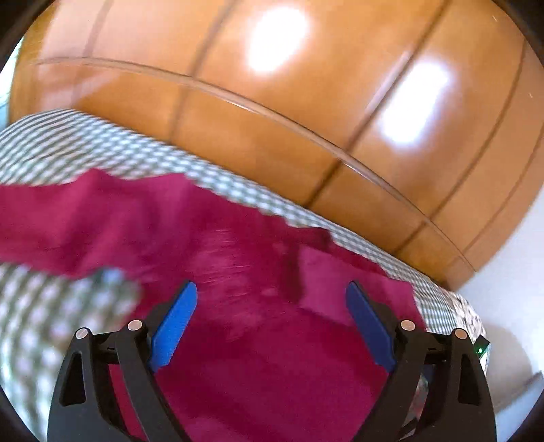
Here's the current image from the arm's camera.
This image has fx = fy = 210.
> Pixel [298, 146] and pixel [349, 96]: which one is nearer to the camera?
Pixel [349, 96]
> What is the depth value of pixel [193, 230]? Round it.
26 cm
> Depth estimate for pixel [225, 393], please. Round it.
15 cm
> Now determine: pixel [329, 87] or pixel [375, 341], which is farther from the camera?
Pixel [329, 87]
